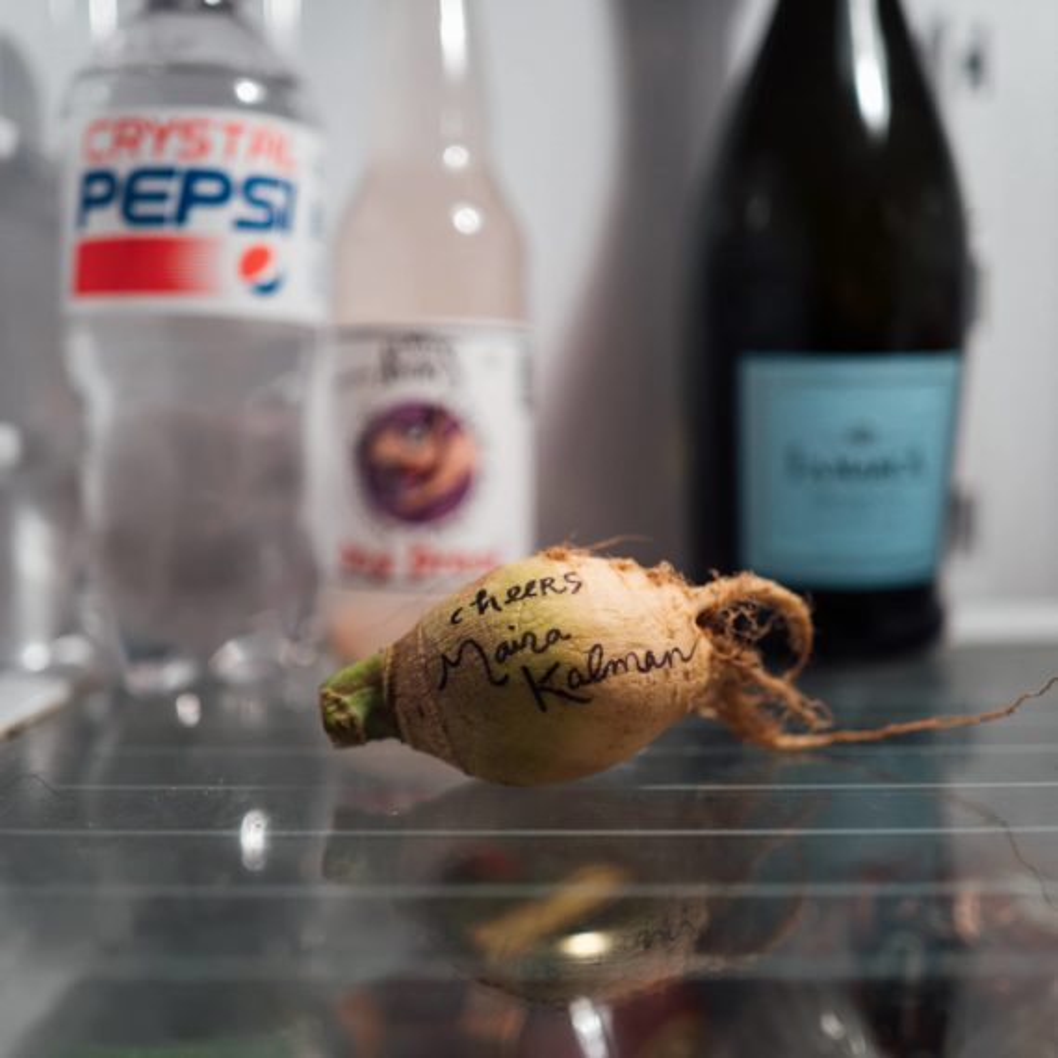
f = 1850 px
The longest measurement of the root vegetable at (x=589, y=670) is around 16 centimeters.
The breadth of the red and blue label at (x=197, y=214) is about 7 centimeters.
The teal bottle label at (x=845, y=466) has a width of 7 centimeters.
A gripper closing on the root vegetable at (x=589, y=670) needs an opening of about 5 centimeters.
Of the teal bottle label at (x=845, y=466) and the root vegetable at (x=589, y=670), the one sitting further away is the teal bottle label.
